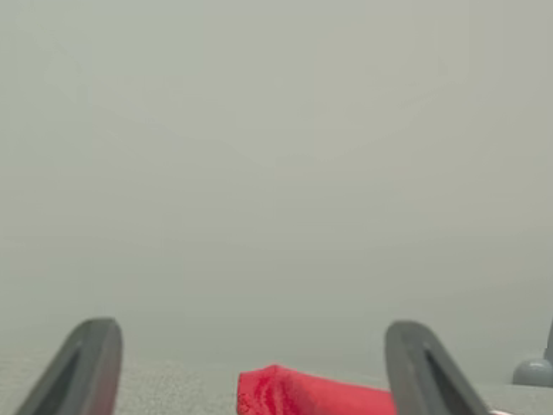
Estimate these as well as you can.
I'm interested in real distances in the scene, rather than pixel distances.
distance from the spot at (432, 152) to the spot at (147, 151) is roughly 26.7cm
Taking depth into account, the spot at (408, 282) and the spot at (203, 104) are 26.3cm apart.
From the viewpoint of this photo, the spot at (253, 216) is 68.6cm away.
